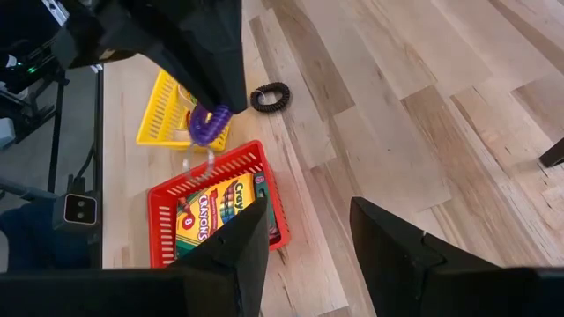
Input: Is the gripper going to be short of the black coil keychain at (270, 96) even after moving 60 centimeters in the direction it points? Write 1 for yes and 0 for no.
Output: 0
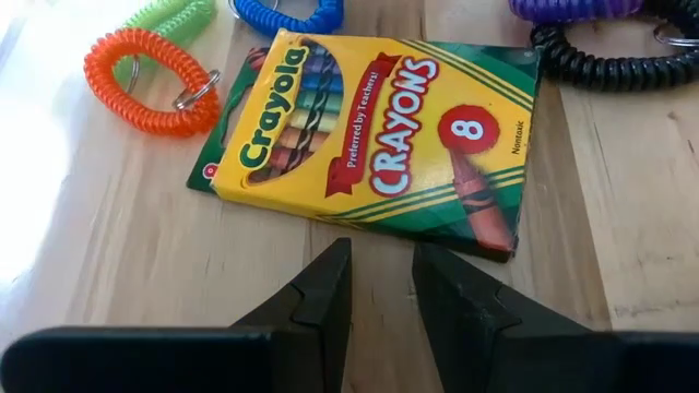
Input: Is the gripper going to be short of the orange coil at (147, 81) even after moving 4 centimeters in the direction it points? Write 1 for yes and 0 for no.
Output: 1
